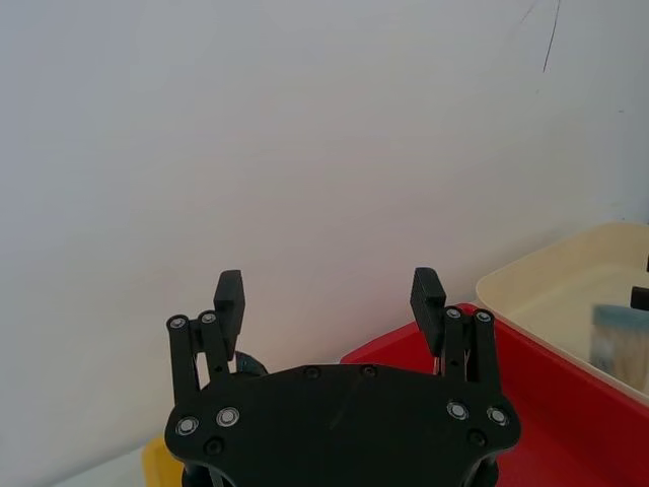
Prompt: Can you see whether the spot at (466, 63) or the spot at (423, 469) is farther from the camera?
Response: That would be the spot at (466, 63).

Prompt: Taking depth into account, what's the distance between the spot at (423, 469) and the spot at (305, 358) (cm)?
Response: My estimate is 39.2 centimeters.

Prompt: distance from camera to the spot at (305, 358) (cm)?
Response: It's 47.4 centimeters away.

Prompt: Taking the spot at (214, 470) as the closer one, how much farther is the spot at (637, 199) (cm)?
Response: Around 65.6 centimeters, I think.

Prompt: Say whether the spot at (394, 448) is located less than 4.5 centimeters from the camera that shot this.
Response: No

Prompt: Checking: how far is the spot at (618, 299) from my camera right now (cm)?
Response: Depth: 58.0 centimeters.

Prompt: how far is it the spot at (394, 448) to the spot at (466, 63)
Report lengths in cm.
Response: Around 44.9 centimeters.

